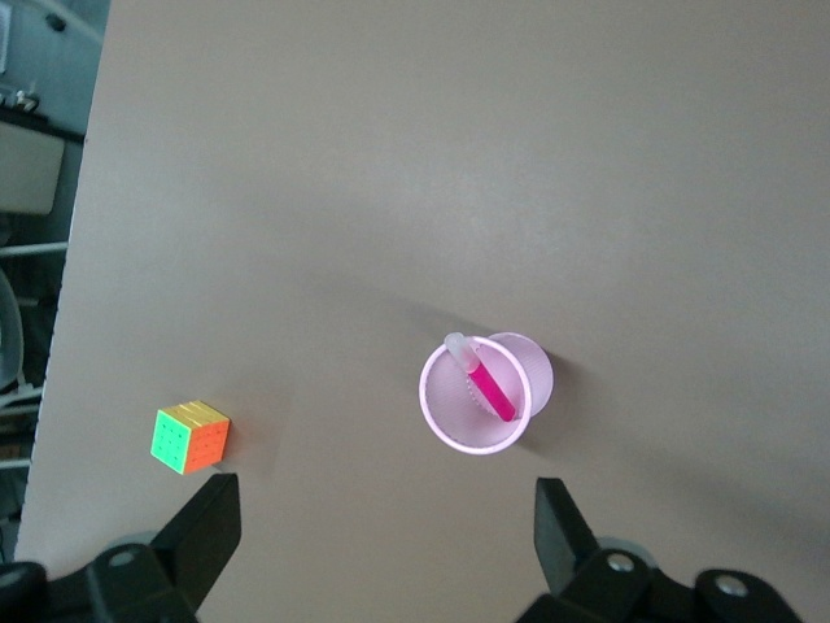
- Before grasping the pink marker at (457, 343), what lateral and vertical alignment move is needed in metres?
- 0.038 m to the right; 0.025 m up
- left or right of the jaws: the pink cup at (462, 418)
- right
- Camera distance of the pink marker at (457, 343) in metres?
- approx. 0.370 m
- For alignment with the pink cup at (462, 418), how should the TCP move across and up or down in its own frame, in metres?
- 0.048 m to the right; 0.049 m down
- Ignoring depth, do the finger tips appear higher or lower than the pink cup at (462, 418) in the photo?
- lower
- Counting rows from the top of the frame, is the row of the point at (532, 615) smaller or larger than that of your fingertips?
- larger
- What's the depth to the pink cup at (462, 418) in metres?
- approx. 0.435 m
